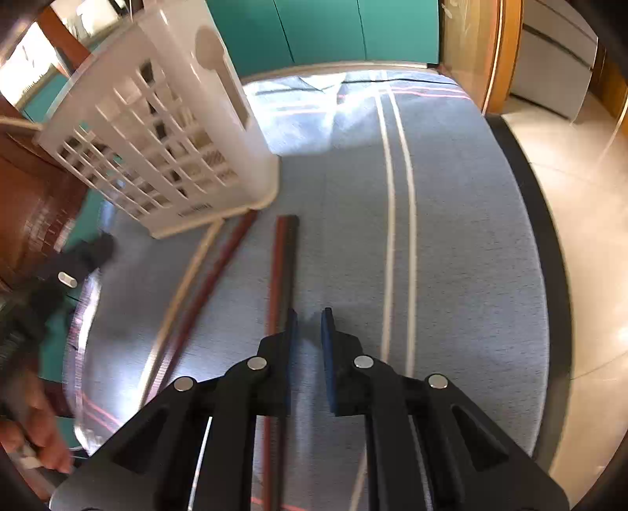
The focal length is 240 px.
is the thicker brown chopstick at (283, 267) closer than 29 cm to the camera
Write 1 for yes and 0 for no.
1
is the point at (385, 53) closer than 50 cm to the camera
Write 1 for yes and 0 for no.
0
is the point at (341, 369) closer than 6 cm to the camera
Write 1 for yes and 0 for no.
0
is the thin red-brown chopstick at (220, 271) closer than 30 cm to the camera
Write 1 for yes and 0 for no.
1
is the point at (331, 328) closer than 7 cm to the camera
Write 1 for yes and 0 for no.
0
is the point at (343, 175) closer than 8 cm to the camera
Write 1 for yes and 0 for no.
0
